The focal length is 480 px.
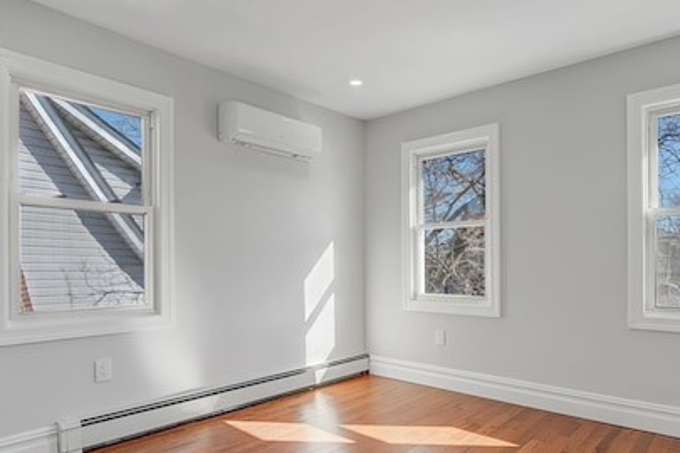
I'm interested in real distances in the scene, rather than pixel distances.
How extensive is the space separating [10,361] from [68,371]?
11.0 inches

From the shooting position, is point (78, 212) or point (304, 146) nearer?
point (78, 212)

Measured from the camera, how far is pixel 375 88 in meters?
3.95

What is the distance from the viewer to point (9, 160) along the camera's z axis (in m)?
2.77

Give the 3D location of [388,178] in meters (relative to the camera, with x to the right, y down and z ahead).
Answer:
(0.48, -0.44, 4.54)

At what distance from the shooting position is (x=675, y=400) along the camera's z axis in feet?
8.82

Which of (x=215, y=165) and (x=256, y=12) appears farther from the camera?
(x=215, y=165)

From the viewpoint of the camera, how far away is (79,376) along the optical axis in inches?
113

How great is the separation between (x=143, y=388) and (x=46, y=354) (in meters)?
0.60

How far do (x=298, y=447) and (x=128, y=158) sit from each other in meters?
2.13

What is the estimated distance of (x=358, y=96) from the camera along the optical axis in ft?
13.6

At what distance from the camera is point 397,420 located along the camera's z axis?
318 centimetres

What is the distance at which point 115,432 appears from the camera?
2.92m

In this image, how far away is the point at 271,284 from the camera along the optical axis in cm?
388

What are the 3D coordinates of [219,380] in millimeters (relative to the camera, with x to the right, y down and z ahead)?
(-866, 1127, 3495)

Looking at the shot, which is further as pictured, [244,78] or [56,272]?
[244,78]

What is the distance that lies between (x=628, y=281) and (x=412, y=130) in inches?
89.0

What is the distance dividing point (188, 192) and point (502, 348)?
2.59 meters

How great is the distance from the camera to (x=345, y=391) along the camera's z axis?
12.9 ft

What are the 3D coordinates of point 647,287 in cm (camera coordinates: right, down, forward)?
(200, 40, 290)

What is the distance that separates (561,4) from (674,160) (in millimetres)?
1241
